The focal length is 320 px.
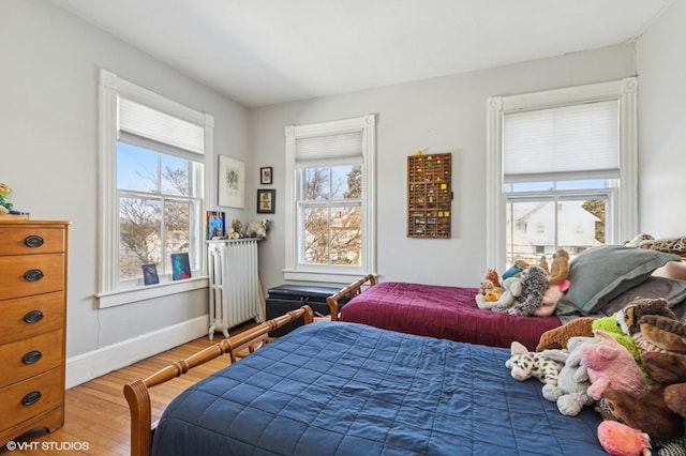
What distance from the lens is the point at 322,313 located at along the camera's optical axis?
310 centimetres

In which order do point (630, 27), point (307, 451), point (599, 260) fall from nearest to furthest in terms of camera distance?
point (307, 451) → point (599, 260) → point (630, 27)

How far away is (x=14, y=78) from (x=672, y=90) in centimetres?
426

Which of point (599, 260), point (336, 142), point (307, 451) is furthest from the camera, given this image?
point (336, 142)

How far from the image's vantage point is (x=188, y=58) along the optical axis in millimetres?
2818

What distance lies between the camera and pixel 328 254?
3.66 meters

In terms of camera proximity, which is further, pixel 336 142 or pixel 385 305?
pixel 336 142

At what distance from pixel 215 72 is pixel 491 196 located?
2880 mm

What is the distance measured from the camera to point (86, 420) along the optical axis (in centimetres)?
188

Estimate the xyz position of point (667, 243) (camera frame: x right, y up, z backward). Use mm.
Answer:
(1869, -90, -1826)

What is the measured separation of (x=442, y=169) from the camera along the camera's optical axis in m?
3.09

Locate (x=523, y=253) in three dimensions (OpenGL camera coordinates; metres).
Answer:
(1.65, -0.23, -2.90)

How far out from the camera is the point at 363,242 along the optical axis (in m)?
3.41

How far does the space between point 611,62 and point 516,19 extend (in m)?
1.04

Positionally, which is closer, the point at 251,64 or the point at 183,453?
the point at 183,453

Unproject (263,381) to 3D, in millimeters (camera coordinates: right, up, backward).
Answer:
(-278, -535, -1102)

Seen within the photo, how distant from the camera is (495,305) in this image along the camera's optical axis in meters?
1.95

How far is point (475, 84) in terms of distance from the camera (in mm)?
3006

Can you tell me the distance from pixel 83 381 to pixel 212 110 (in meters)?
2.70

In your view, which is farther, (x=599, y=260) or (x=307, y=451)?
(x=599, y=260)

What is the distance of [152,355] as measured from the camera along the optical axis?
110 inches

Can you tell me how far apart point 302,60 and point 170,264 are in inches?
90.1

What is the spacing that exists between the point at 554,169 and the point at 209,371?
3.36 meters
